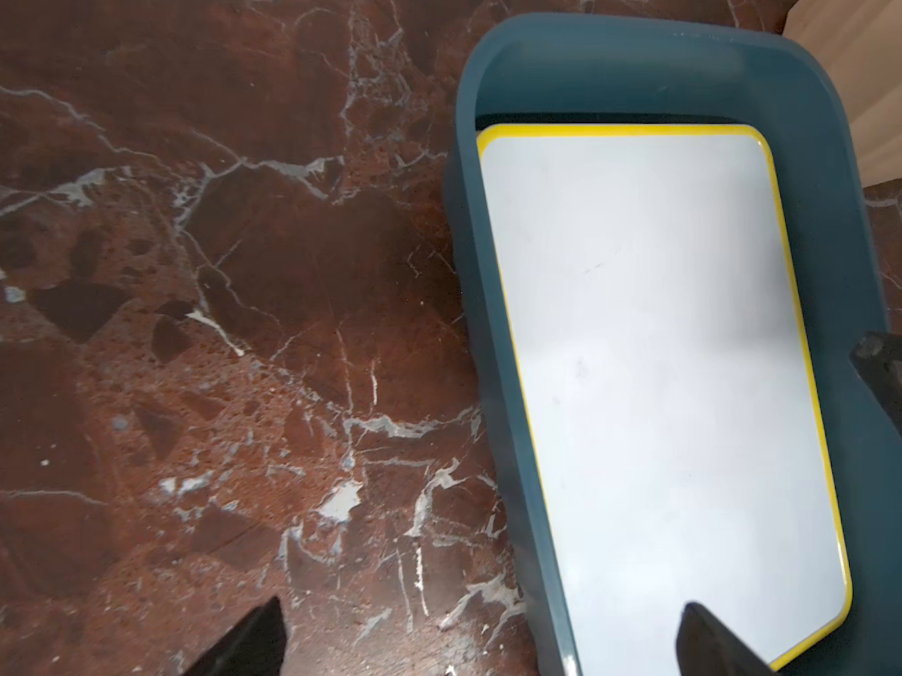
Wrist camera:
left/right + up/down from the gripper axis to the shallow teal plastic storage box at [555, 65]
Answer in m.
Aligning the claw with the shallow teal plastic storage box at [555, 65] in the gripper frame takes 0.038 m right and 0.113 m up.
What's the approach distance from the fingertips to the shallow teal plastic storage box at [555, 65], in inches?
7.3 in or so.
